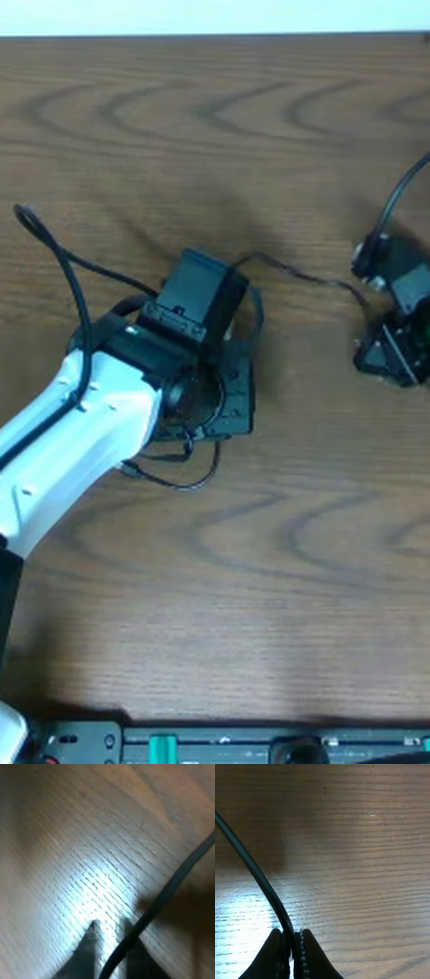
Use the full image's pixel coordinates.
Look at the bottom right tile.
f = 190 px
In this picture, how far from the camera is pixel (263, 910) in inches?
5.0 in
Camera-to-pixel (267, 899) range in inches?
4.8 in
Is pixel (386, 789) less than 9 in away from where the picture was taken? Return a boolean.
true
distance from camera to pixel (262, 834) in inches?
4.6 in
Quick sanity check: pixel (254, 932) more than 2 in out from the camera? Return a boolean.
true
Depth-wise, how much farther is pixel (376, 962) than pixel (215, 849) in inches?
2.7 in
